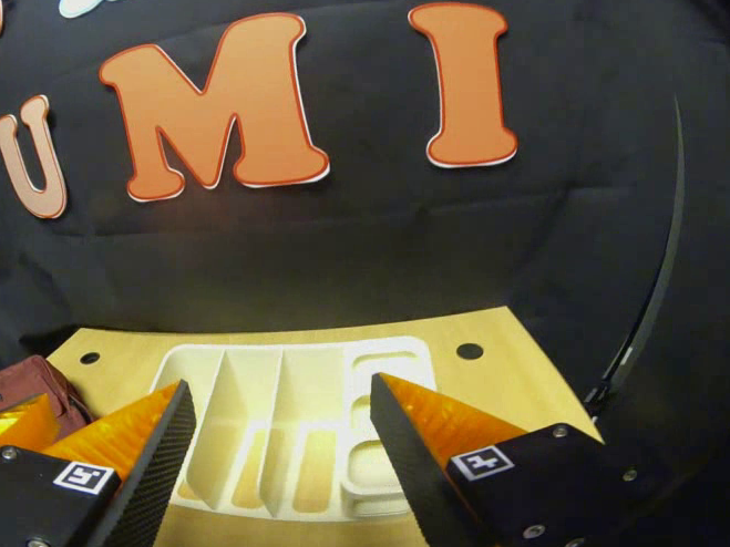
At what distance from the camera does the surface at (439, 233) appear in inches?

25.0 inches

Distance of the surface at (300, 165) from the lens in inches?

20.9 inches

What distance is there between the surface at (96, 220) and the surface at (332, 234) in inches?

18.7 inches

